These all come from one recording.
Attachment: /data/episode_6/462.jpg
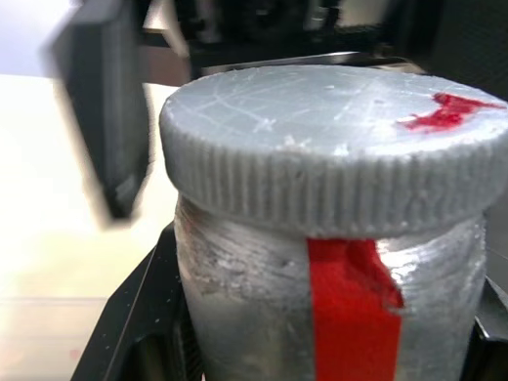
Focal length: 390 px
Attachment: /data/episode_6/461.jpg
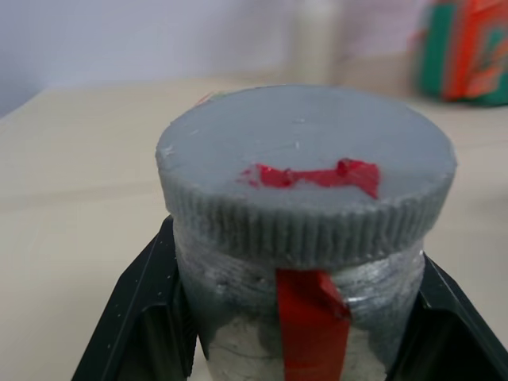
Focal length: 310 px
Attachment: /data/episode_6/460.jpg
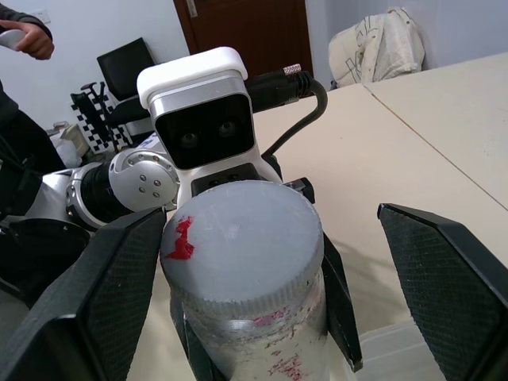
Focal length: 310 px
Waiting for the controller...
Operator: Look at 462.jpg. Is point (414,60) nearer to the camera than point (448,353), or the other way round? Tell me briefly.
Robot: I'd say point (448,353).
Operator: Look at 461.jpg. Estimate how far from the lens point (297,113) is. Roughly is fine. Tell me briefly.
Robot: The camera is 6 centimeters from point (297,113).
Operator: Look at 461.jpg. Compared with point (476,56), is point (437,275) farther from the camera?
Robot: No
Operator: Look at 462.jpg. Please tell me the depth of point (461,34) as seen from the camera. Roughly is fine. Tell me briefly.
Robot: It's roughly 8 centimeters from the lens.
